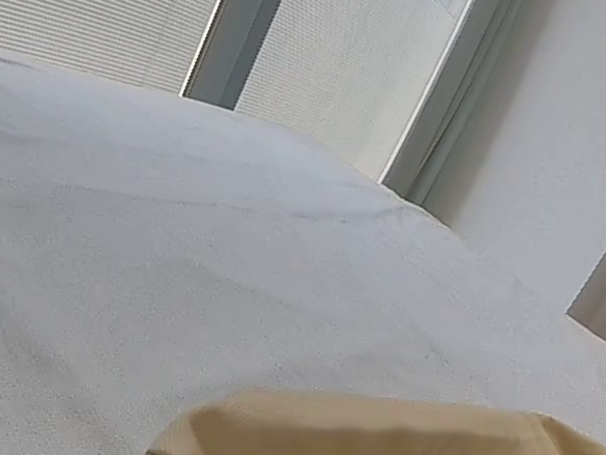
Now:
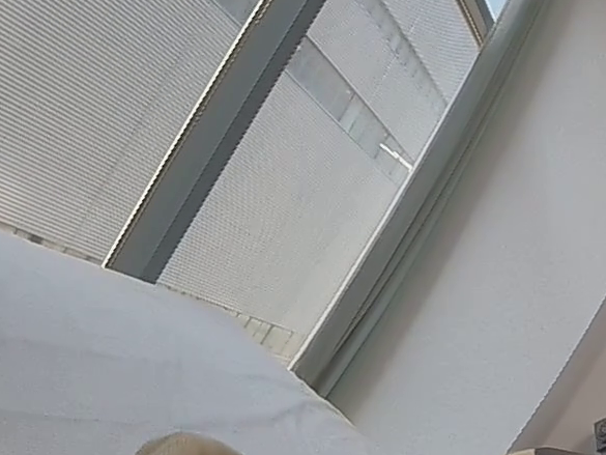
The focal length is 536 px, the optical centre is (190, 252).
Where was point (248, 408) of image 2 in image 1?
[350, 205]
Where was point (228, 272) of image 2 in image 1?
[301, 100]
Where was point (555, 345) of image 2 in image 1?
out of view
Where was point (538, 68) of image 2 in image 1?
out of view
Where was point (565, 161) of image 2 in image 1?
out of view
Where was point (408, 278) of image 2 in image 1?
[483, 96]
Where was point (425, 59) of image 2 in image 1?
out of view
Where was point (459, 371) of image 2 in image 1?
[543, 187]
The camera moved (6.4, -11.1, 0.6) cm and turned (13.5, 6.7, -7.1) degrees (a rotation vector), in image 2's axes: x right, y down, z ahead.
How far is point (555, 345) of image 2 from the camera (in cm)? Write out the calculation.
Same point in image 1: out of view, so can't triangulate
Depth by eye: about 172.8 cm
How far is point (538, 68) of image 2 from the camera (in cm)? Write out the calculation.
Same point in image 1: out of view, so can't triangulate
Depth by eye: about 198.5 cm
